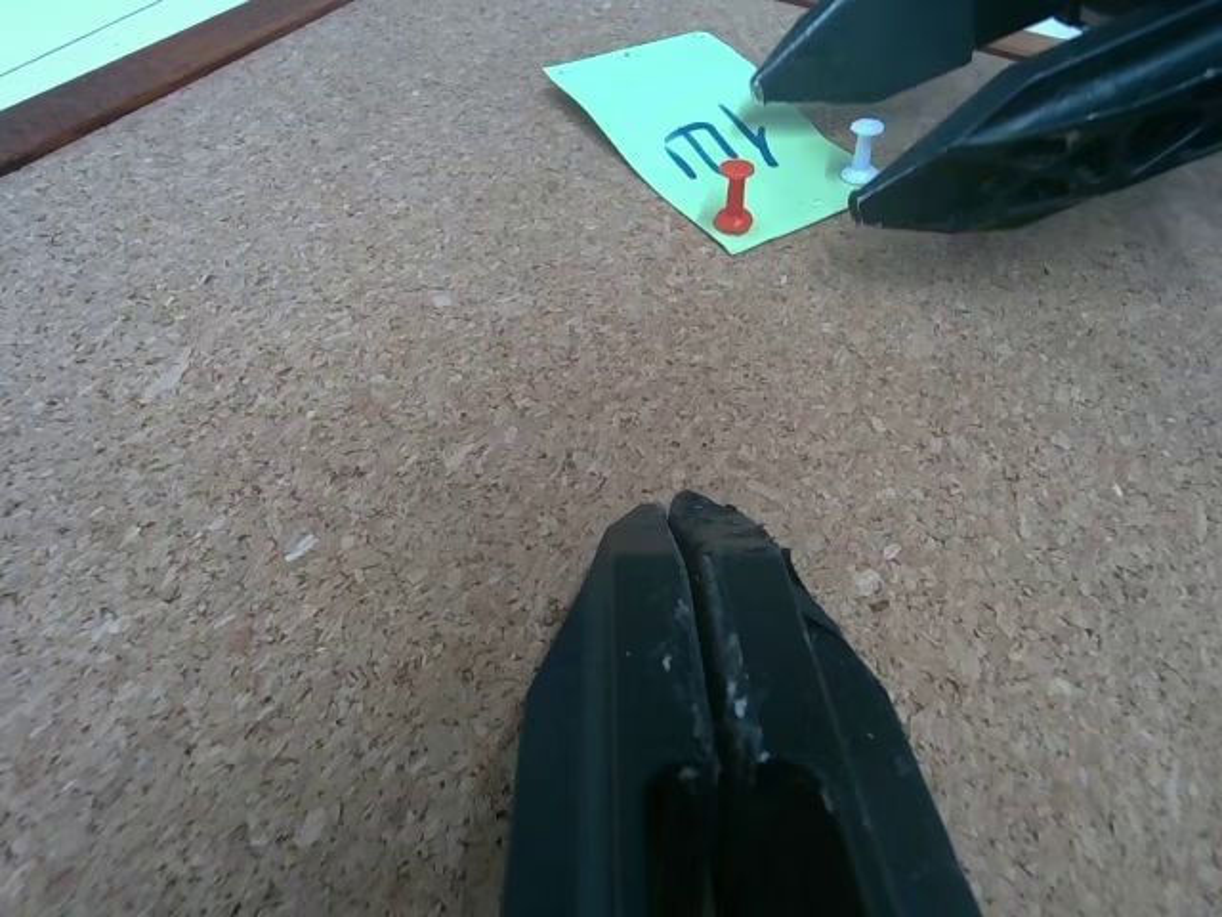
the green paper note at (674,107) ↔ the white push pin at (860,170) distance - 48 millimetres.
